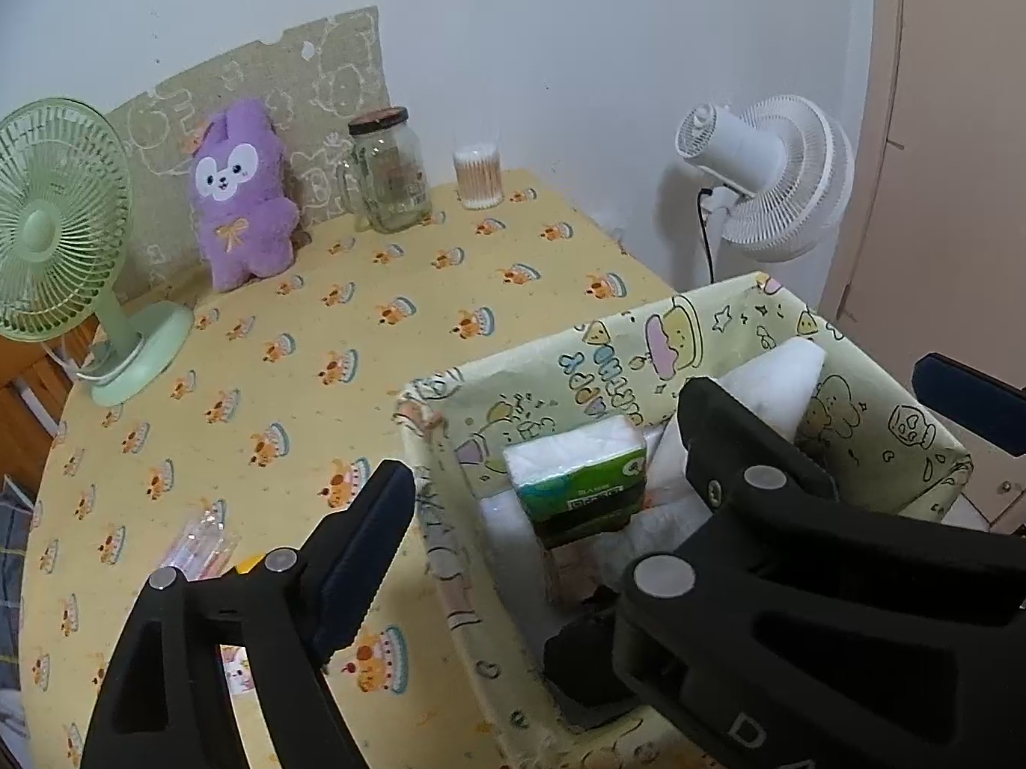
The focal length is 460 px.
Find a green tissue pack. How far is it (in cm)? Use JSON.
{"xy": [577, 479], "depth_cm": 16.8}
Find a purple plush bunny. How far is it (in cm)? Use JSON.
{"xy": [240, 198], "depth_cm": 40.2}
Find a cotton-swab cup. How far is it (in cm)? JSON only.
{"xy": [480, 177], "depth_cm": 51.7}
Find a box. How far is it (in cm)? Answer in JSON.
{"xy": [566, 359], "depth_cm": 19.7}
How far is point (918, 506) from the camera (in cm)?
13.3
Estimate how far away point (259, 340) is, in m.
0.368
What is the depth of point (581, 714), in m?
0.141
